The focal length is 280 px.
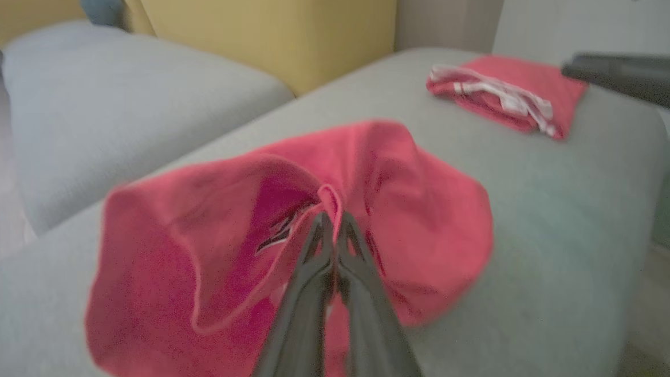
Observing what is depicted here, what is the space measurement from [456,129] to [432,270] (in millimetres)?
258

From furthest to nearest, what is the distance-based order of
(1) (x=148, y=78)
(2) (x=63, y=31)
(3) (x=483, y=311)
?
(2) (x=63, y=31) > (1) (x=148, y=78) > (3) (x=483, y=311)

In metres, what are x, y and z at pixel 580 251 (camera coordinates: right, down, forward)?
(0.221, 0.057, 0.243)

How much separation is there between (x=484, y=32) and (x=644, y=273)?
0.74 m

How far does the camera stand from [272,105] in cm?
64.0

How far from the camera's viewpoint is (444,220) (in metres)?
0.18

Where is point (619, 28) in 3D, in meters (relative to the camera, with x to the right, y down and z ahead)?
(0.686, -0.386, 0.644)

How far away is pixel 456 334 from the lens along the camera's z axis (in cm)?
19.5

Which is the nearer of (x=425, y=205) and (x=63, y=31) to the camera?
(x=425, y=205)

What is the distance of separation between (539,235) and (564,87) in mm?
281

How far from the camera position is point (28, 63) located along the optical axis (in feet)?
3.35

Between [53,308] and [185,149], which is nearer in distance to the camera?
[53,308]

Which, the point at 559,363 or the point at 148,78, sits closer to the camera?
the point at 559,363

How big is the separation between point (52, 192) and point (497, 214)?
63.6 cm

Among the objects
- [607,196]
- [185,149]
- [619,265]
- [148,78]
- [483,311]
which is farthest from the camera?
[148,78]

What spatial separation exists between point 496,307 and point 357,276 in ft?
0.62

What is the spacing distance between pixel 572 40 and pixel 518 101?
0.60 m

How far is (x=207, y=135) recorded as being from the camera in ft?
1.81

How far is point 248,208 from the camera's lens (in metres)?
0.12

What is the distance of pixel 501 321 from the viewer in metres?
0.20

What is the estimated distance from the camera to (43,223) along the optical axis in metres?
0.43

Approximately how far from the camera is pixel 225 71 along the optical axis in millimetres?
698

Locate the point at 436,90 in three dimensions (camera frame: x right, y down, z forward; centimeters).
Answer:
(14.9, -14.5, 41.7)
